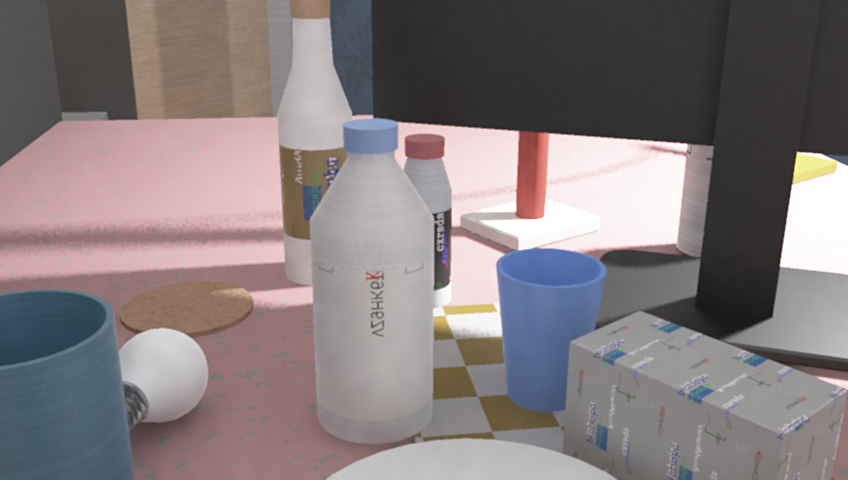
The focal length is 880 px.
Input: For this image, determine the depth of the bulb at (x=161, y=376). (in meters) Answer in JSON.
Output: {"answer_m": 0.498}
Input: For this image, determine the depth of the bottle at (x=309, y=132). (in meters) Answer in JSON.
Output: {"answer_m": 0.686}
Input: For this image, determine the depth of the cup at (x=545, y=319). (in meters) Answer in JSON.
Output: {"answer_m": 0.509}
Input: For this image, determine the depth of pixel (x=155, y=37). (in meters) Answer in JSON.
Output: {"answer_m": 4.033}
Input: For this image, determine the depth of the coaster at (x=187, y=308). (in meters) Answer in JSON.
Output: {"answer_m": 0.675}
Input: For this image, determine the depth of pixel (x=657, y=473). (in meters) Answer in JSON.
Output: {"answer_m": 0.443}
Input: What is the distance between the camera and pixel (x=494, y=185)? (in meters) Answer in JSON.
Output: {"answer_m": 1.014}
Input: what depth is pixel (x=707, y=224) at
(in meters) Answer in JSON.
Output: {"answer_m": 0.638}
